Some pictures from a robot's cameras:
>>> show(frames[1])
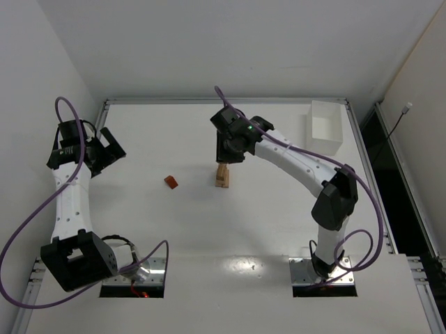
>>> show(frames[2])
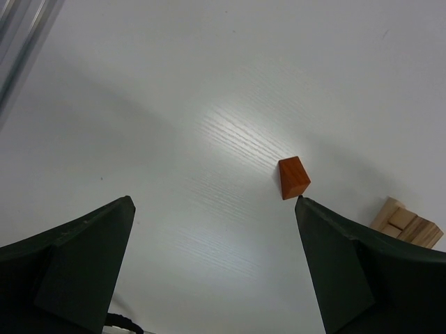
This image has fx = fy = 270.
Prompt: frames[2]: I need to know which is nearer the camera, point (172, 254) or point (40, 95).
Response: point (40, 95)

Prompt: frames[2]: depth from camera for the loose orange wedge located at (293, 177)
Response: approximately 14.1 inches

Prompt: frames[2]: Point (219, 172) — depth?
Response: approximately 13.7 inches

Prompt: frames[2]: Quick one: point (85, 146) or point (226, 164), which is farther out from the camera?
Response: point (226, 164)

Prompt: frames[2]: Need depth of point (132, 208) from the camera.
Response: approximately 5.7 inches

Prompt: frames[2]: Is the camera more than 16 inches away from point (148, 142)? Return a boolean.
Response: false

